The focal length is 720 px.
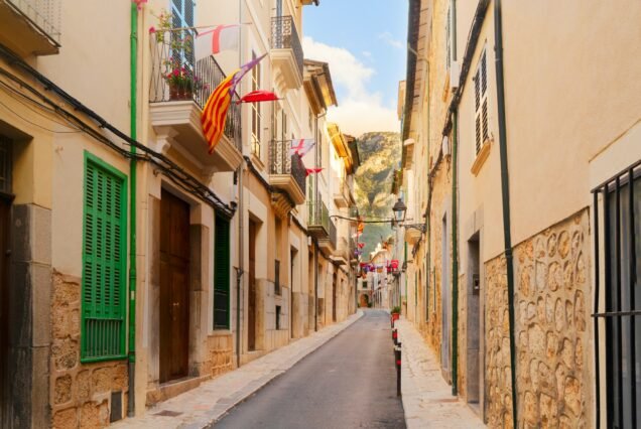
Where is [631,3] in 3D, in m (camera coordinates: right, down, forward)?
(1.42, -0.96, 3.27)

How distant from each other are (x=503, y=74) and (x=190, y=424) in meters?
5.38

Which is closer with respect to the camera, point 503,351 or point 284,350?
point 503,351

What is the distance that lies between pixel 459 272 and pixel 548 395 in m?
5.69

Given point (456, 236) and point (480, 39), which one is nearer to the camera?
point (480, 39)

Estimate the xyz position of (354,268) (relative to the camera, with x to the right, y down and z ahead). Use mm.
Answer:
(2929, 4678, 62219)

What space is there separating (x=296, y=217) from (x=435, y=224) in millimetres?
9832

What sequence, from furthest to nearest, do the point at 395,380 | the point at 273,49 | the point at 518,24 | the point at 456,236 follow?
the point at 273,49
the point at 395,380
the point at 456,236
the point at 518,24

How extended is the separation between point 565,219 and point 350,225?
5072 centimetres

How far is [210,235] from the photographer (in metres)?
13.2

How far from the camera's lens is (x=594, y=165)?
392cm

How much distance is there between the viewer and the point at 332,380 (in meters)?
13.3

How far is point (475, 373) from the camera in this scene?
9.43 meters

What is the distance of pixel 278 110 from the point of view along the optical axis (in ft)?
67.9

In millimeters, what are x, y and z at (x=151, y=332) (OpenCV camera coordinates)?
(-2319, 1627, 9852)

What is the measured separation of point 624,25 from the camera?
3365 mm

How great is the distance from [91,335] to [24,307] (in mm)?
1484

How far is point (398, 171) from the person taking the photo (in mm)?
46969

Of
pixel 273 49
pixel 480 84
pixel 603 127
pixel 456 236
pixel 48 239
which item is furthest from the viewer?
pixel 273 49

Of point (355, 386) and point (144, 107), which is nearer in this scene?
point (144, 107)

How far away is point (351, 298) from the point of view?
2325 inches

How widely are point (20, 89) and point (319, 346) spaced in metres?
16.0

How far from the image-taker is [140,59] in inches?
379
